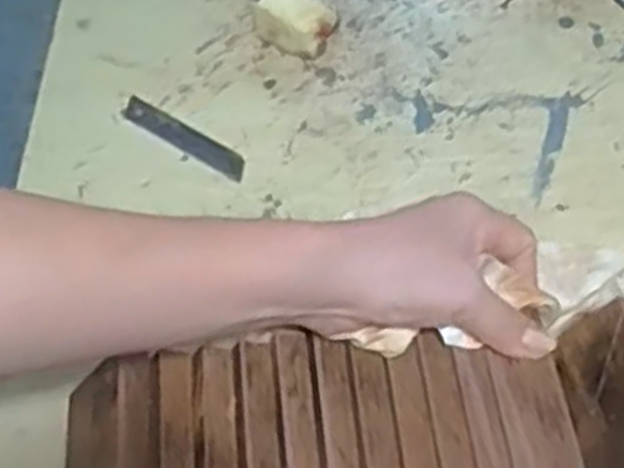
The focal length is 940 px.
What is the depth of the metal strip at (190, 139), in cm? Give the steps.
Edges: (125, 106), (244, 172)
Physical span ≈ 8.7 cm
Span in the image = √((244 - 125)² + (172 - 106)²) = 136 px
Distance from the camera = focal length · physical span / span in the image = 940 · 8.7 / 136 = 60.1 cm
